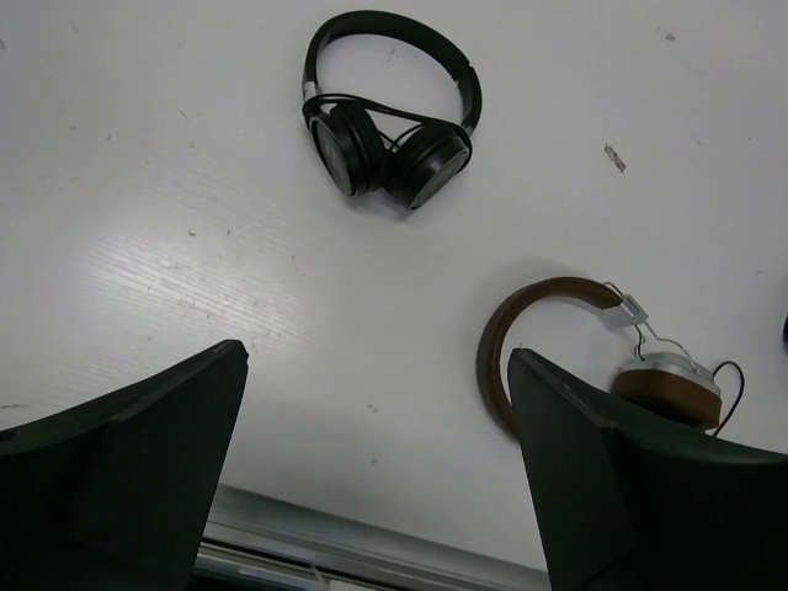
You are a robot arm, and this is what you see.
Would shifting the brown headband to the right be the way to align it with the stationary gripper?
no
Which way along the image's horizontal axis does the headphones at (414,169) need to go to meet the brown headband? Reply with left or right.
right
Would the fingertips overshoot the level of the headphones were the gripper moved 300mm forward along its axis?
yes
